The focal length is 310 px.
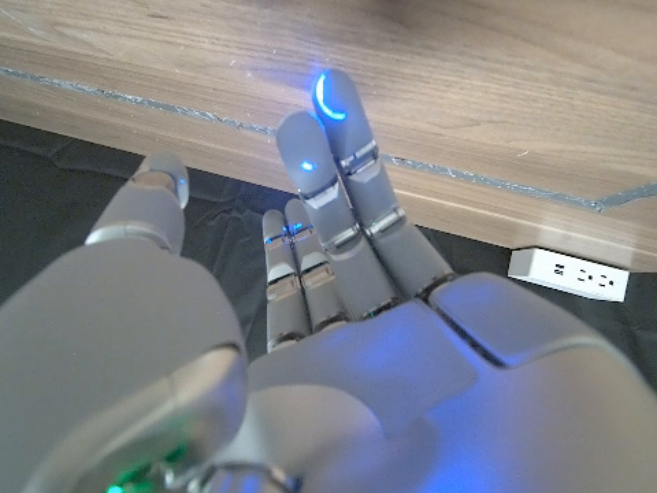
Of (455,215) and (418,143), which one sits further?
(455,215)

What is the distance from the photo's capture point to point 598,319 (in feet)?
1.620

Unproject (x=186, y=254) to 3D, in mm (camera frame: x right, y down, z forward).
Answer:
(-270, 13, 579)

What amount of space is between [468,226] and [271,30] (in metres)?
0.383

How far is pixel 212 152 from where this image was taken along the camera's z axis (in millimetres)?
449

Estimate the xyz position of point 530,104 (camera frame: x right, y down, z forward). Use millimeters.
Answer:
(114, -74, 177)

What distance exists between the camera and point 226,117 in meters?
0.309

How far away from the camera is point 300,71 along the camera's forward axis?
206 mm

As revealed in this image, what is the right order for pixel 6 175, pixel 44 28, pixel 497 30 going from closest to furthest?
pixel 497 30
pixel 44 28
pixel 6 175

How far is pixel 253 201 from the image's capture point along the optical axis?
0.577 metres

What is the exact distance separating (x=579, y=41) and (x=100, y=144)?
74.8 centimetres

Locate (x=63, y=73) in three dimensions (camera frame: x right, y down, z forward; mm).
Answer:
(-274, -164, 317)

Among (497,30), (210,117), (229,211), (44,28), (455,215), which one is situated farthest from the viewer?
(229,211)

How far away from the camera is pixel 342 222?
0.111 m

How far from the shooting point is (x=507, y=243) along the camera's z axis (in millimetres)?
486

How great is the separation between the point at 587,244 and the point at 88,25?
541 millimetres

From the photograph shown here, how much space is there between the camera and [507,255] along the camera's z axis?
20.88 inches

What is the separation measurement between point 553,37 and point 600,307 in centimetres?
52.3

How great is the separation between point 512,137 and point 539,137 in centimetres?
1.6

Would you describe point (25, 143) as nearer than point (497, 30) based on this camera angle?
No

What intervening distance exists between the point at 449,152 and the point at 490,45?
0.116 m

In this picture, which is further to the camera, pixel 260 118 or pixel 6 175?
pixel 6 175

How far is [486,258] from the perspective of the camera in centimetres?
53.4
